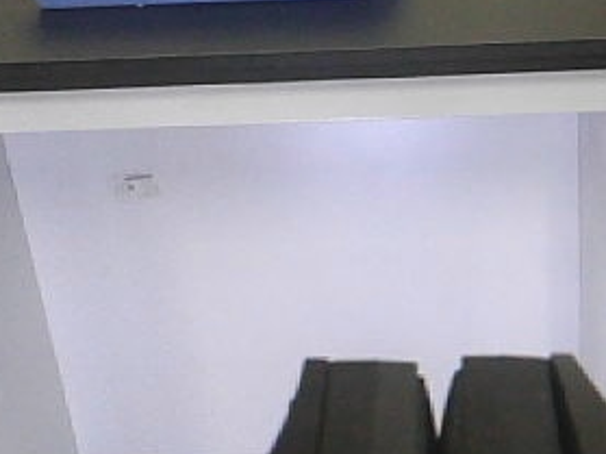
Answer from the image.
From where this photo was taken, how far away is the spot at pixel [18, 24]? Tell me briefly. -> I'd estimate 3.0 feet.
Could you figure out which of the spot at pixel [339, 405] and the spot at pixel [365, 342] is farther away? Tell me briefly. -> The spot at pixel [365, 342] is further away.
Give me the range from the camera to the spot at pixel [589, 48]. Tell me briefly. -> The depth is 2.4 feet.
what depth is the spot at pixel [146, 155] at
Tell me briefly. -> About 4.2 feet from the camera.
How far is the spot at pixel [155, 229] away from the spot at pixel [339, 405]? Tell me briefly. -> Close to 4.0 feet.
